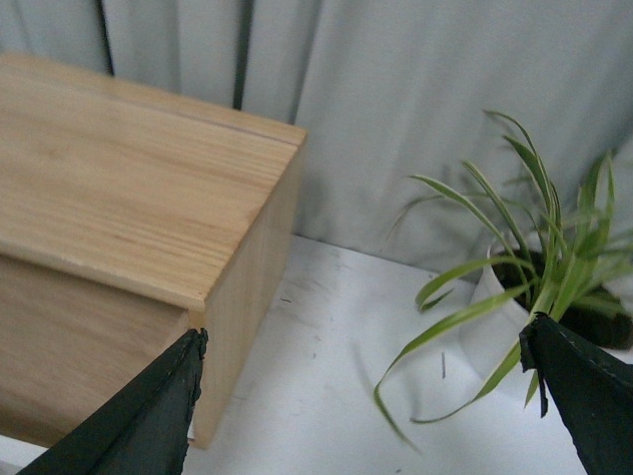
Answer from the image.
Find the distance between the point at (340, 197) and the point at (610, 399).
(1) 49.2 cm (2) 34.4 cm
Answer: 1
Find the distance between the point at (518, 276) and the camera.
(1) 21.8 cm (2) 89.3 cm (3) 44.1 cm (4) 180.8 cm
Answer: 3
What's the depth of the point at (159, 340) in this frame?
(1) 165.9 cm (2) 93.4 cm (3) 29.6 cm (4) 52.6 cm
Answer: 3
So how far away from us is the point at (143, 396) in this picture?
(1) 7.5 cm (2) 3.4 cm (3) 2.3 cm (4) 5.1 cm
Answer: 1
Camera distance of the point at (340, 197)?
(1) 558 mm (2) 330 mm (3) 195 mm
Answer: 1
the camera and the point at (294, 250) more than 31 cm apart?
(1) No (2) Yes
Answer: 2
